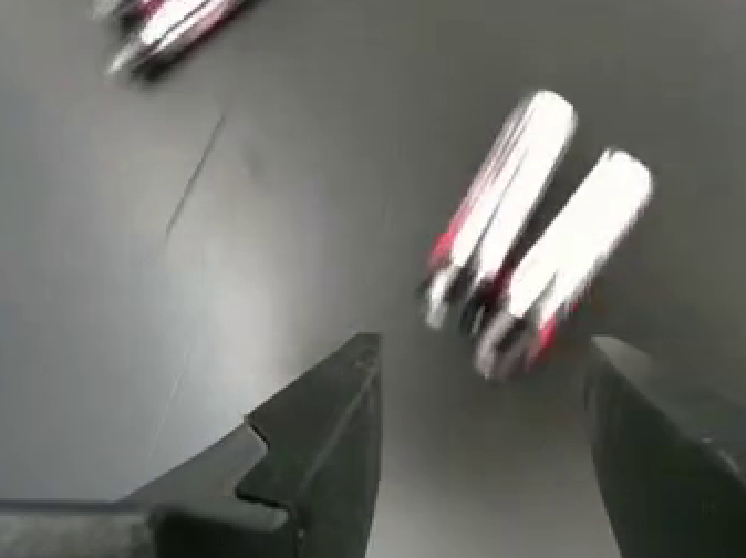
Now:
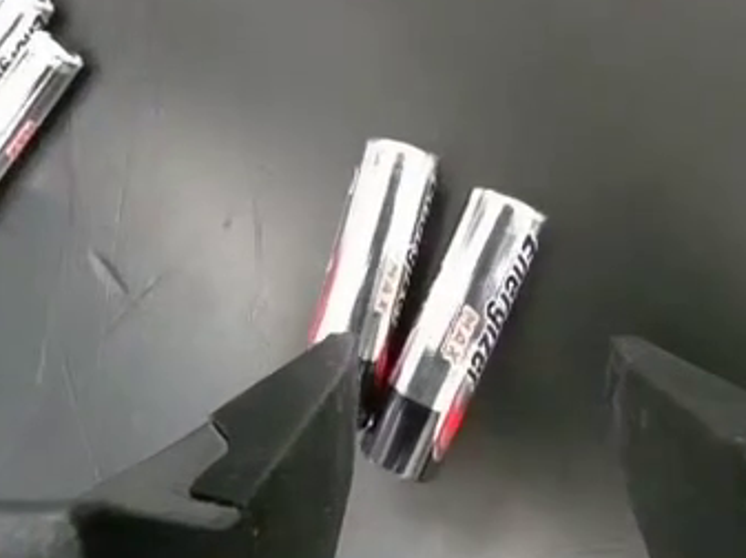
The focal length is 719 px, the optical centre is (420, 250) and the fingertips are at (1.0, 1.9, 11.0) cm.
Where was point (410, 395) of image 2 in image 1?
[514, 312]
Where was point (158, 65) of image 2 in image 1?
out of view
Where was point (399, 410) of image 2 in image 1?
[505, 319]
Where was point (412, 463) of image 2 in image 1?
[507, 364]
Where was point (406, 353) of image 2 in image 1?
[516, 279]
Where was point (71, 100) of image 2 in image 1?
[256, 0]
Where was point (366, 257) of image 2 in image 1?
[499, 197]
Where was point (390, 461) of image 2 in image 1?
[486, 361]
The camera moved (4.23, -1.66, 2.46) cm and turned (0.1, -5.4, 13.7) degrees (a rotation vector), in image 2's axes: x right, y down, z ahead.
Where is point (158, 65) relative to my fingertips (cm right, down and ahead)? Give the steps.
Match in image 1: out of view, so can't triangulate
Depth: about 14.6 cm
Right of the camera = (x - centre x) * depth / focal length = (158 - 420) * 14.6 / 719 = -5.3 cm
Down from the camera = (y - centre y) * depth / focal length = (65 - 250) * 14.6 / 719 = -3.8 cm
From the fingertips = (right, down, depth) - fingertips = (-5.3, -3.8, 14.6) - (1.0, 1.9, 11.0) = (-6.3, -5.7, 3.6) cm
Is that point where the fingertips would close? no
